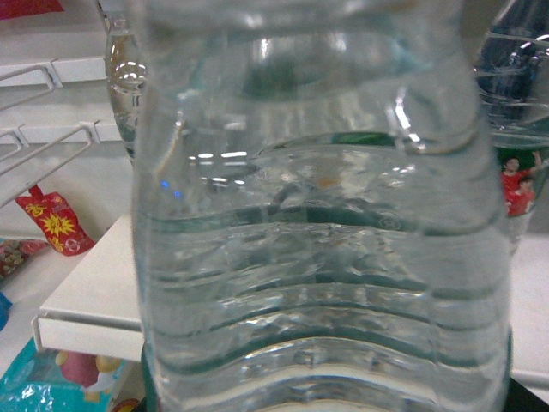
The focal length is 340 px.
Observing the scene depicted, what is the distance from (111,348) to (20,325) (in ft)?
1.479

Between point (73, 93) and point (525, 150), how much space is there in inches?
24.27

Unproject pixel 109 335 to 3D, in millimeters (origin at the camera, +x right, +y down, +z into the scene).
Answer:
(-144, 101, 286)

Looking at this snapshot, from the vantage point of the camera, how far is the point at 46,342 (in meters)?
0.308

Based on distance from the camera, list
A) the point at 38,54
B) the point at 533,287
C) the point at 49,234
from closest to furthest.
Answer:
the point at 533,287, the point at 38,54, the point at 49,234

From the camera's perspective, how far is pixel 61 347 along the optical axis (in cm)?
30.6

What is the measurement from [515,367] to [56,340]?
36.2 cm

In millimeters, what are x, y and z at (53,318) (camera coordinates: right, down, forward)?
(-204, 93, 306)

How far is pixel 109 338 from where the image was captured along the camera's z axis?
0.944ft

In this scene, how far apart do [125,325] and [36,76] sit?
0.448m

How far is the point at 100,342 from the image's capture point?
29.2cm

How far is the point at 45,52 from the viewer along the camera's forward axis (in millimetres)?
501

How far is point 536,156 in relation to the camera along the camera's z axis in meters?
0.209

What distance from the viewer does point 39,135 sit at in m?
0.587

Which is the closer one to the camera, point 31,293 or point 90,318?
point 90,318

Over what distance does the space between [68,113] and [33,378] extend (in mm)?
411

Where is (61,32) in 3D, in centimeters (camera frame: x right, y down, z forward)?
(-30.8, -25.5, 47.7)

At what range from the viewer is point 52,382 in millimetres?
466

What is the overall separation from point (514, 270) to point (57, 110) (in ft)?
2.228

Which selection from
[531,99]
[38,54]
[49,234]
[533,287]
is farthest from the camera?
[49,234]

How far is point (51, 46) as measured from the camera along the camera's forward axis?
0.493 meters

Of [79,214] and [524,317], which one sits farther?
[79,214]
